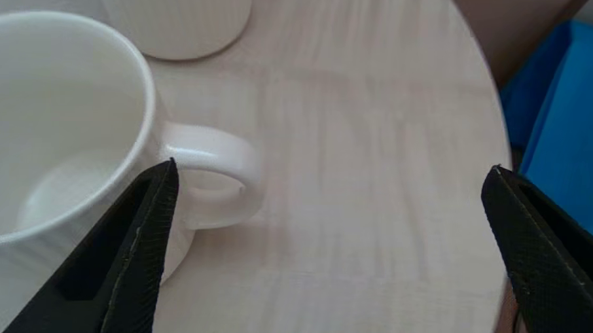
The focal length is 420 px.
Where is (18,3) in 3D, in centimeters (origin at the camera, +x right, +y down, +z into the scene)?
(-18.3, -10.7, 28.5)

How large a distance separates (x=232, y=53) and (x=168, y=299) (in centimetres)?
15.7

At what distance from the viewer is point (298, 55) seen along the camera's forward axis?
0.27 metres

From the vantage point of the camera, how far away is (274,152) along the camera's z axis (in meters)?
0.24

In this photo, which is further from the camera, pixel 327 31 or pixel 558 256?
pixel 327 31

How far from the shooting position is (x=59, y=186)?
7.93 inches

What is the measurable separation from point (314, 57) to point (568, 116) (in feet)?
1.11

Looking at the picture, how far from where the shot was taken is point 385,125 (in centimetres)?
24.8

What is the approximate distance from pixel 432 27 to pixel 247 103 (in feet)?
0.47

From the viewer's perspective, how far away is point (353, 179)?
231 mm

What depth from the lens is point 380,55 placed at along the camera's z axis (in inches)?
10.83

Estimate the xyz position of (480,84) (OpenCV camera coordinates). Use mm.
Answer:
(120, -53, 274)

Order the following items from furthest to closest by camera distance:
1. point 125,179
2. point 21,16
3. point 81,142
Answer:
point 81,142 > point 21,16 > point 125,179

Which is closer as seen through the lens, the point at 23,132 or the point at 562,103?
the point at 23,132

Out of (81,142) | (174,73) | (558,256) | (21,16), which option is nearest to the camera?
(558,256)

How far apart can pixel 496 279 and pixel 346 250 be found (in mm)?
74

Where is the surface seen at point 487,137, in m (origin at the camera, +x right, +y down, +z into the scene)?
(0.113, -0.017, 0.248)

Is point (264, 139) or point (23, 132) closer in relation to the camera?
point (23, 132)

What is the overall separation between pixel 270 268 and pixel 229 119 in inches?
3.66

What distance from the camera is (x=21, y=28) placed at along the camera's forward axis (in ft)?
0.49

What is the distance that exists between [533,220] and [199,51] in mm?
224

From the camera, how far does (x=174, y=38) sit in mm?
257

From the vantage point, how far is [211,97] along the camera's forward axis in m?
0.26
